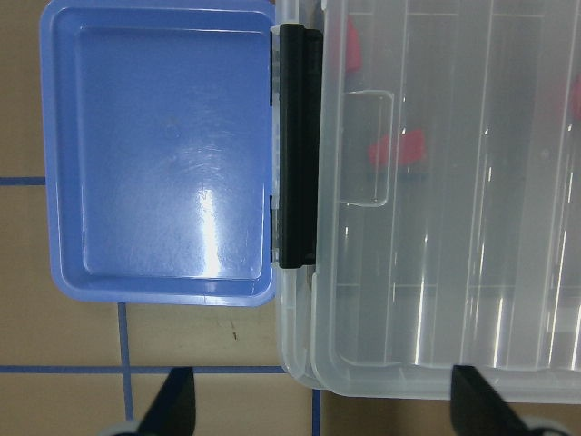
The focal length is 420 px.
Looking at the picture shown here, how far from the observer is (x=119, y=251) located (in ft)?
1.64

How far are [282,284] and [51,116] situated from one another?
1.089ft

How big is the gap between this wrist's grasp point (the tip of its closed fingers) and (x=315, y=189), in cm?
18.0

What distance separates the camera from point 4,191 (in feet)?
1.61

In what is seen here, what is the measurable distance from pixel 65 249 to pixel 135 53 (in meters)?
0.24

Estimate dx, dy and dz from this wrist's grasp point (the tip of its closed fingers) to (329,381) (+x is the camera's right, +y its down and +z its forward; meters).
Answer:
(0.017, 0.073, 0.175)

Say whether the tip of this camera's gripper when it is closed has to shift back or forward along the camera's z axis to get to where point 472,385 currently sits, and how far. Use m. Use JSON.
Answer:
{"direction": "back", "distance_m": 0.031}

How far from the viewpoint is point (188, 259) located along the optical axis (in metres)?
0.50

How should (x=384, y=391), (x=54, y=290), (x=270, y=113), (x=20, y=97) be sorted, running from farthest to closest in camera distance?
(x=54, y=290) → (x=20, y=97) → (x=270, y=113) → (x=384, y=391)

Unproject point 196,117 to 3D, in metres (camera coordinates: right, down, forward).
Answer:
(-0.111, -0.114, 0.478)

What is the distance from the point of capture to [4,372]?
0.52 m

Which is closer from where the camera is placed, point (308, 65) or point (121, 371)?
point (308, 65)

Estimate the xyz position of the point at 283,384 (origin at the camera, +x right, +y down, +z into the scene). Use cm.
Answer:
(-1.3, 20.9, 52.4)

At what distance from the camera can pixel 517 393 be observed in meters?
0.33

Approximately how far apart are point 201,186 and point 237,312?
0.516 ft

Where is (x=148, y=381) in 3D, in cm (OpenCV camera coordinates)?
(-18.2, 20.4, 52.4)

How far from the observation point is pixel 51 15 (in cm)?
44.5

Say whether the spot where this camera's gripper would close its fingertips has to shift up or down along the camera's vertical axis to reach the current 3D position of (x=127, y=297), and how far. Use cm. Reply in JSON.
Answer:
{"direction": "down", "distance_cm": 3.4}

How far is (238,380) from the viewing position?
524 millimetres

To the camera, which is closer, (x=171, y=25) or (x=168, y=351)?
(x=171, y=25)

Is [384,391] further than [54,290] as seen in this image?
No

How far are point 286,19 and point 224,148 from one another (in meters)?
0.20

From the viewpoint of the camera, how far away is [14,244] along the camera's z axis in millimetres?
501

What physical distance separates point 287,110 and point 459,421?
231 mm

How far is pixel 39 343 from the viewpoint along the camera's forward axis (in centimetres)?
51.8

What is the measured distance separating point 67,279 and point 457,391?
464 mm

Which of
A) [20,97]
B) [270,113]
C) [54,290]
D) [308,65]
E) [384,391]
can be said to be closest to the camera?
[308,65]
